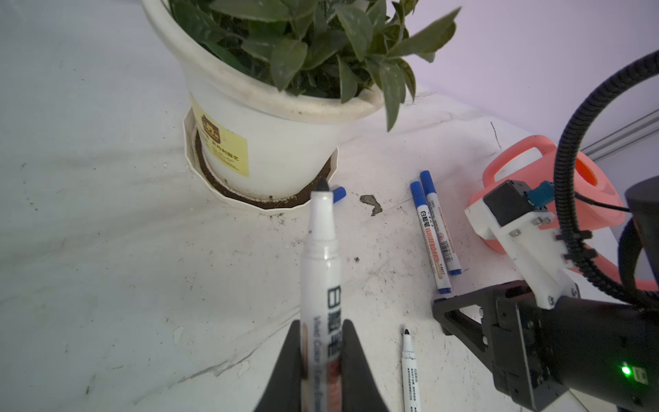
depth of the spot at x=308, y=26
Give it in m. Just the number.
0.10

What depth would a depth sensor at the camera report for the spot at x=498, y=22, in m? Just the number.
0.36

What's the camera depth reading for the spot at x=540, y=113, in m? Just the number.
0.50

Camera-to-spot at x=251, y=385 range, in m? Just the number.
0.18

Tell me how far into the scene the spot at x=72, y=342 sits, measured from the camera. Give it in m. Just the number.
0.16

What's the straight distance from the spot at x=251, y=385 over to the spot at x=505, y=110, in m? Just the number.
0.63

